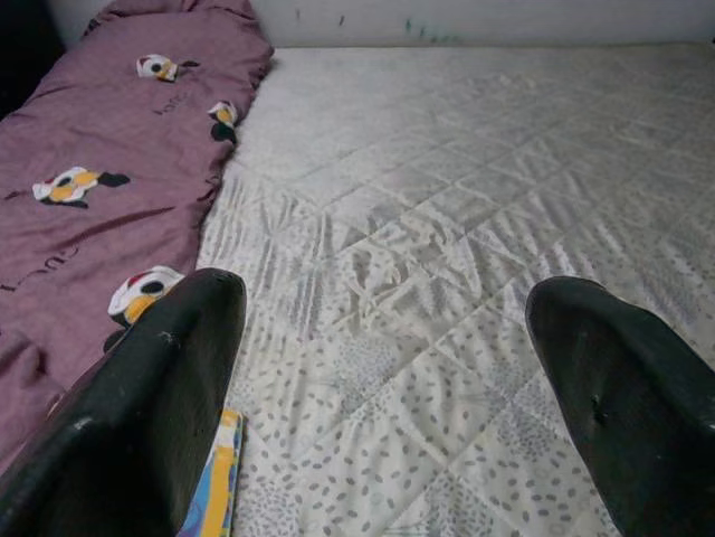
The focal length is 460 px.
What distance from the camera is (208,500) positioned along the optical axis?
370 mm

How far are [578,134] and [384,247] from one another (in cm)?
50.6

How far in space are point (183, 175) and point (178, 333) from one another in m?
0.727

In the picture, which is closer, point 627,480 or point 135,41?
point 627,480

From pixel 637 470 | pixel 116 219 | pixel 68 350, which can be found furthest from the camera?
pixel 116 219

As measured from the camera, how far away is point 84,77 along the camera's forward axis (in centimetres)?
97.6

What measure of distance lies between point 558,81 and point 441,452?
976 mm

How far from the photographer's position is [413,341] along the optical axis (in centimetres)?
49.8

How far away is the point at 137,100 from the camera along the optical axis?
3.035 ft

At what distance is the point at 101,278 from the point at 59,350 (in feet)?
0.363

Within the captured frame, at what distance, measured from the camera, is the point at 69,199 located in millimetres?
682

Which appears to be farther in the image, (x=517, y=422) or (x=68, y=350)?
(x=68, y=350)

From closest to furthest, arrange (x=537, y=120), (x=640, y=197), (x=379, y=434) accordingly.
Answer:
(x=379, y=434), (x=640, y=197), (x=537, y=120)

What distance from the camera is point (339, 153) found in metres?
0.814

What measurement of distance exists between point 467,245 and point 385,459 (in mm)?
319

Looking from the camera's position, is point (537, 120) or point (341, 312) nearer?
point (341, 312)

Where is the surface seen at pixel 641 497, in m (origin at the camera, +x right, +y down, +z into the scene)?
(0.041, 0.033, 0.066)

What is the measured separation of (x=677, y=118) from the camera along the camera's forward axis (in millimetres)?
913

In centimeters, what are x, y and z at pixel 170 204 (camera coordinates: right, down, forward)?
(-27.5, -9.3, 65.8)

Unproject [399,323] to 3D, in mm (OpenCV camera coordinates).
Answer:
(44, 63, 518)

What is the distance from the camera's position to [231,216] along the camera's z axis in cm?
68.0

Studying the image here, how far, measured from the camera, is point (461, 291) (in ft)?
1.821

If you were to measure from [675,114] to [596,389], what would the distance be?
1094mm
